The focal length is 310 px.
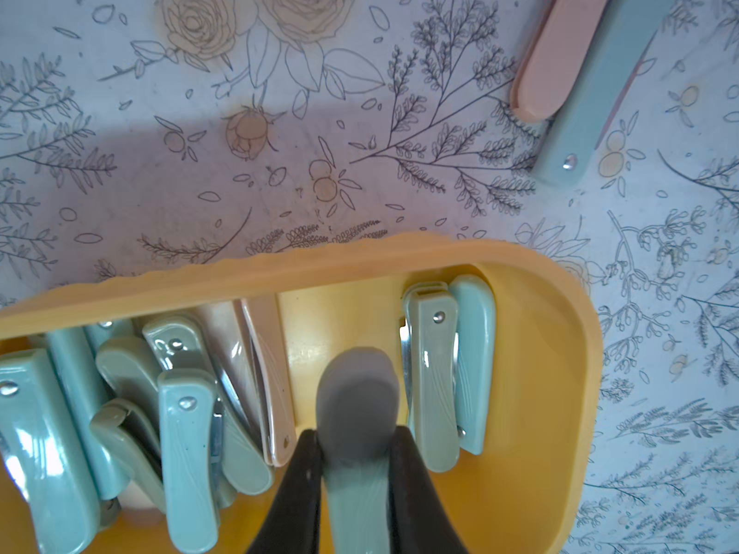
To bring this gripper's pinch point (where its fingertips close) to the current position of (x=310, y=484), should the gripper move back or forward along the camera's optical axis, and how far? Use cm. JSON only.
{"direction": "back", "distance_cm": 2.3}

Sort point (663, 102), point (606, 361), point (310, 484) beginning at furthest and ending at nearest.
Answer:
point (606, 361), point (663, 102), point (310, 484)

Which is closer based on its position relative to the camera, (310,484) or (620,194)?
(310,484)

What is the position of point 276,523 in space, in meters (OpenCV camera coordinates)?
(-0.019, 0.046, 0.061)

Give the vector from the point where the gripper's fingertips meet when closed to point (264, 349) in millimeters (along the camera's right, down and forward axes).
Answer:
(-44, -20, 44)

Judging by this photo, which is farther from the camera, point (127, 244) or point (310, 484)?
point (127, 244)

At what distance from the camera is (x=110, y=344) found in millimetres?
127

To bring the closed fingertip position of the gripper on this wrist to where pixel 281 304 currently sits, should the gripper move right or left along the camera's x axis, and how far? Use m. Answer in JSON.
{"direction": "left", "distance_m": 0.039}

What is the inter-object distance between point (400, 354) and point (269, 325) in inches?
2.80

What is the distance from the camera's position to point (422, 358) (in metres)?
0.15

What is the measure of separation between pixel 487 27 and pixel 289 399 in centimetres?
17.8

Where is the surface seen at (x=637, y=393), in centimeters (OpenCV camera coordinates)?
(17.2, 7.0, 21.0)

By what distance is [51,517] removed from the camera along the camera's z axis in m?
0.13

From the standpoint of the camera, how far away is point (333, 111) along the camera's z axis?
0.422ft

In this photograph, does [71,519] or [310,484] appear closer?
[310,484]

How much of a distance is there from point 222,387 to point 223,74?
0.406ft

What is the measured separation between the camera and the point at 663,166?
0.529 feet

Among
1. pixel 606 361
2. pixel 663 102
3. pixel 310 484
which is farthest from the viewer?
pixel 606 361

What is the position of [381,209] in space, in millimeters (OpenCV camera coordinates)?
(5, -29, 145)

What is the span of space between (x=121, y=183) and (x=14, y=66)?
0.05 metres

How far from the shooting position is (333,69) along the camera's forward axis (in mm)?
124

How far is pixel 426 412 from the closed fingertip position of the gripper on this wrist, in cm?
7.3

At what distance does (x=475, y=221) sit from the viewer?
155 millimetres

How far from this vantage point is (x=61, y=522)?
0.430 feet

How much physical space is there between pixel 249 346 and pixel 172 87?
103 millimetres

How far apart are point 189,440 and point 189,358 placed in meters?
0.03

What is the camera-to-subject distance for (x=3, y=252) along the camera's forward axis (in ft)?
0.41
